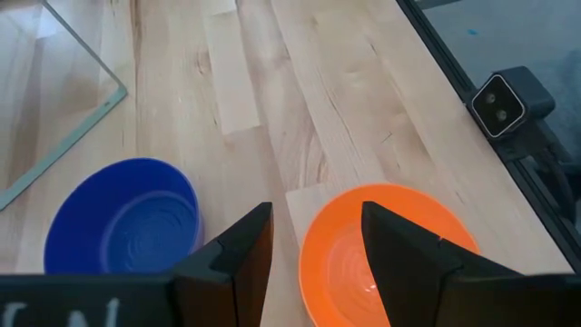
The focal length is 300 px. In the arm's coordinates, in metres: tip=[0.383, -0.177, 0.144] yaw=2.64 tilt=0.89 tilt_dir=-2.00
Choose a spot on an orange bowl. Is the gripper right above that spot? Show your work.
Orange bowl: at (341, 299)
Going straight down, the gripper lands at: (322, 278)
Error right in the image ≈ 0.014 m
Error up in the image ≈ -0.013 m
Image right, in the arm's axes = (cos(yaw), sin(yaw)) = (cos(2.64), sin(2.64)) = (-0.877, 0.481)
Image up, in the arm's axes = (-sin(yaw), cos(yaw)) = (-0.481, -0.877)
Move = error right · image right + error up · image up = 0.014 · (-0.877, 0.481) + (-0.013) · (-0.481, -0.877) = (-0.006, 0.018) m
Goal = tip + move = (0.383, -0.177) + (-0.006, 0.018) = (0.377, -0.159) m
Length of the move = √((-0.006)² + 0.018²) = 0.019 m
Lined up (within 0.02 m)? 0.019 < 0.02, so yes
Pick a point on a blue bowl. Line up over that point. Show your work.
Blue bowl: at (128, 228)
Going straight down, the gripper lands at: (322, 278)
Error right in the image ≈ -0.173 m
Error up in the image ≈ 0.047 m
Image right, in the arm's axes = (cos(yaw), sin(yaw)) = (cos(2.64), sin(2.64)) = (-0.877, 0.481)
Image up, in the arm's axes = (-sin(yaw), cos(yaw)) = (-0.481, -0.877)
Move = error right · image right + error up · image up = -0.173 · (-0.877, 0.481) + 0.047 · (-0.481, -0.877) = (0.129, -0.124) m
Goal = tip + move = (0.383, -0.177) + (0.129, -0.124) = (0.512, -0.301) m
Length of the move = √(0.129² + (-0.124)²) = 0.179 m
Lined up already (within 0.02 m)? 0.179 ≥ 0.02, so no
